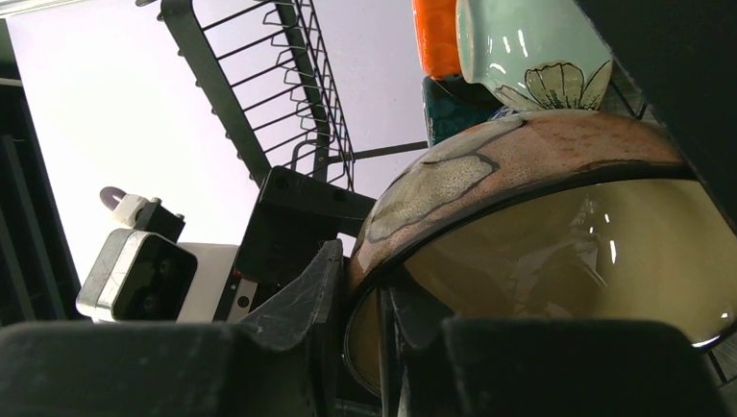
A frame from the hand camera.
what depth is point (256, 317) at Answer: Around 3.2 in.
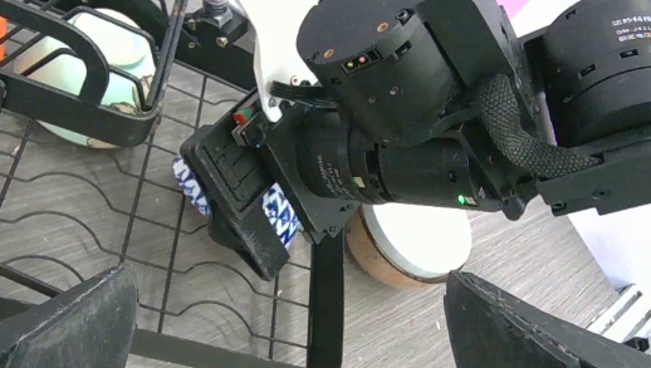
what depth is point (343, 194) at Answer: Around 11.5 in.
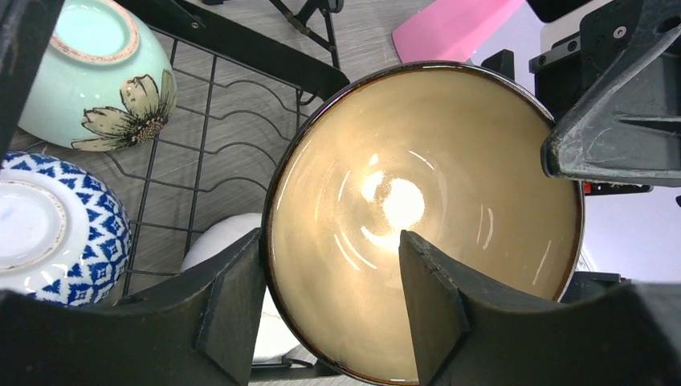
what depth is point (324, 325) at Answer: Around 5.3 in.
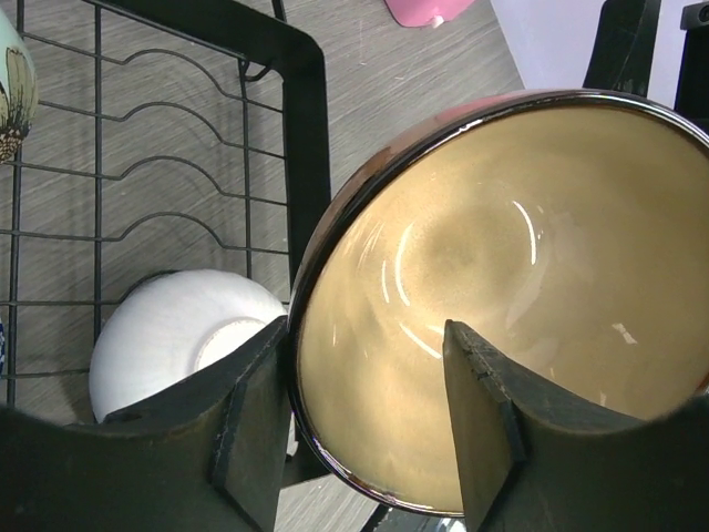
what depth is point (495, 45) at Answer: Around 24.0 in.
